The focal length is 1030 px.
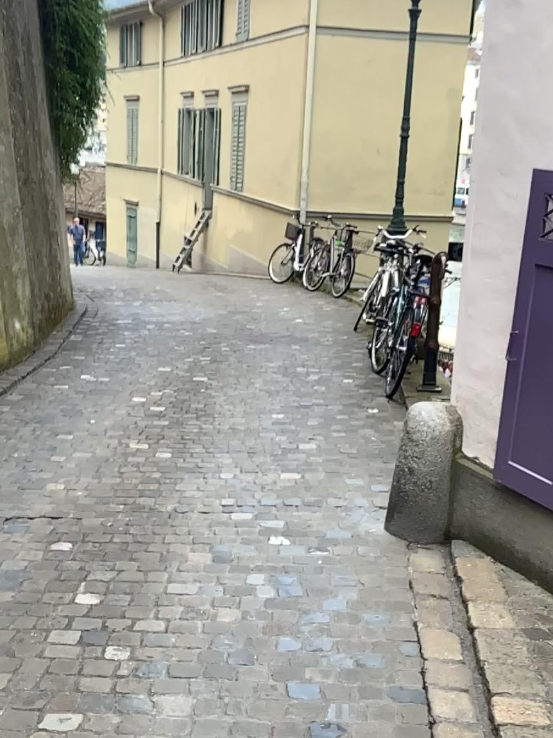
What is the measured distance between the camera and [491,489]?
3908mm

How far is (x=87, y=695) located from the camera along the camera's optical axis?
113 inches

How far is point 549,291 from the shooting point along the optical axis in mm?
3520

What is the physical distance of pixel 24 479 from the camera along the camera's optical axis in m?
4.89

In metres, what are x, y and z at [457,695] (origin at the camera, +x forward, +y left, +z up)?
(2.95, -0.53, -0.95)

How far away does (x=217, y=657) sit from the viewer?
3.13m

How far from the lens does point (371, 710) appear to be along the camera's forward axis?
2837 mm

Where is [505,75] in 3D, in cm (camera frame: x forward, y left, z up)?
(371, -83, 105)

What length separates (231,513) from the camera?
14.6 feet

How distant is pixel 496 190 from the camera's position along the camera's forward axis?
3.82 m

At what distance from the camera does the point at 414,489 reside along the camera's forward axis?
4299 millimetres
